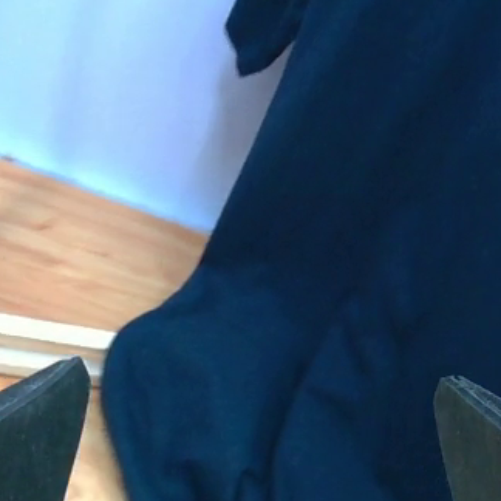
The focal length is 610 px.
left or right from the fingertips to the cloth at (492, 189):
Right
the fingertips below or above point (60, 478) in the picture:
Above
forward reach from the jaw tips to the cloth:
0.169 m
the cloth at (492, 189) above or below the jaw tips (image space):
Above
